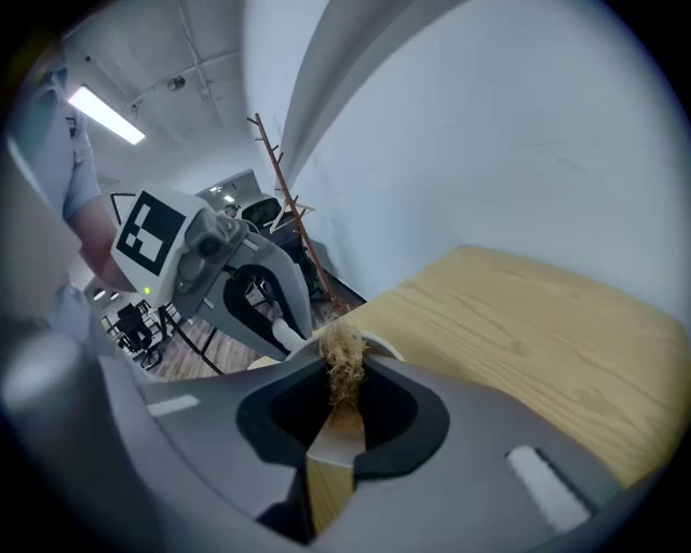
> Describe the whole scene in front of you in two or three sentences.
A gripper in the foreground holds something with a flat metallic and wooden-looking strip and a tuft of tan, fibrous material at its end, in front of a round white object on a light wood tabletop. To the left, a second gripper with a black-and-white square marker is near the white object, and a person's arm is visible beside it. Behind are a white wall, a brown coat-rack-like stand with a hanger, and an office-like room with chairs and a wood-look floor.
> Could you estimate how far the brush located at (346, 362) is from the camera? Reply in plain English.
Relative to the camera, the brush located at (346, 362) sits at a depth of 9.1 centimetres.
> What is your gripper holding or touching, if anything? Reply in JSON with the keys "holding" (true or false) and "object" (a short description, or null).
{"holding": true, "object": "brush-like item with tan, frayed bristles and a flat metallic and wooden-looking strip"}
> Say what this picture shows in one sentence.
A wide-angle view shows a gripper holding a brush-like item with tan bristles by a light wood table, with a second gripper bearing a black-and-white marker to the left.
